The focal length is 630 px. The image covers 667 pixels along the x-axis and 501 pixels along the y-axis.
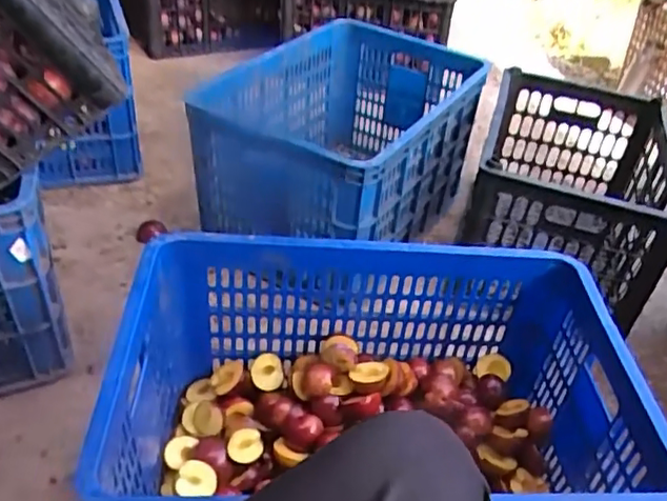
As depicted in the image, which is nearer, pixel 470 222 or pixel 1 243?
pixel 1 243

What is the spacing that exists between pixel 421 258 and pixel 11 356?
1.948ft

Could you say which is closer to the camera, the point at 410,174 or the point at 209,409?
the point at 209,409

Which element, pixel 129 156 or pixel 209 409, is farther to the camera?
pixel 129 156

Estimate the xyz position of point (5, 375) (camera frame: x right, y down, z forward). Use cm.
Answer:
(-47.2, 18.2, 92.2)

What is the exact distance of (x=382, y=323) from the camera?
2.845ft

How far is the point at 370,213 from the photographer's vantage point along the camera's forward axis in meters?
1.03

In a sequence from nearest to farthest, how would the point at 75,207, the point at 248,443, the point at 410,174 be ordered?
the point at 248,443
the point at 410,174
the point at 75,207

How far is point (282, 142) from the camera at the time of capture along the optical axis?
3.232 ft

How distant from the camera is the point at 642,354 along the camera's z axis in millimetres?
1066

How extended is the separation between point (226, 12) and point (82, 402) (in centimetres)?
126.8

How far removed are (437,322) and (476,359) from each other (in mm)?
100

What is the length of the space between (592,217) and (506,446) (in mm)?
411

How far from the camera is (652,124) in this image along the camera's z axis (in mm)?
1275

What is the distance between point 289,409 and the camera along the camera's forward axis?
2.688 feet

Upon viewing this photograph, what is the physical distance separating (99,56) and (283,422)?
53.7 centimetres

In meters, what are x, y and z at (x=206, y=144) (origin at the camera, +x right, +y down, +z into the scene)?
(-0.204, -0.168, 1.051)

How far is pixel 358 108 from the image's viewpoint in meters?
1.56

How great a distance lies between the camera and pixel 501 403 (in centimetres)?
83.6

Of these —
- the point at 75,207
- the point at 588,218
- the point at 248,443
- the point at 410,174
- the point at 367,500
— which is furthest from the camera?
the point at 75,207

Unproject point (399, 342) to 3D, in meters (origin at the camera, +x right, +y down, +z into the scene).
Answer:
(0.095, 0.133, 0.889)

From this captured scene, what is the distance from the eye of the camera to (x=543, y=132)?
138.1 cm

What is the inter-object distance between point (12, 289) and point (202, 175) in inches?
14.51
